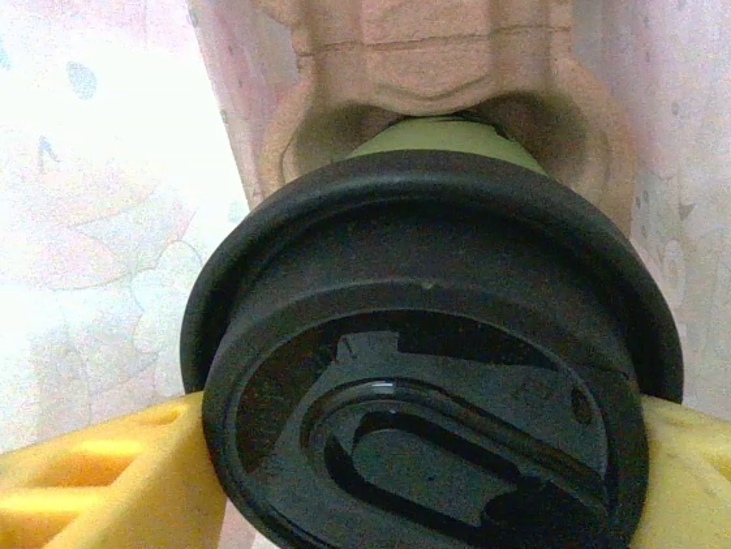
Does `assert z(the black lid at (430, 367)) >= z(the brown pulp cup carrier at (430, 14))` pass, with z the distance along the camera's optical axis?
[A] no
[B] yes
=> A
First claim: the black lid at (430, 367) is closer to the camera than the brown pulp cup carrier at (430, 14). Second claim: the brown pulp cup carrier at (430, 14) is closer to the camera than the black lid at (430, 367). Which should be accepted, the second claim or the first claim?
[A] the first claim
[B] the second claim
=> A
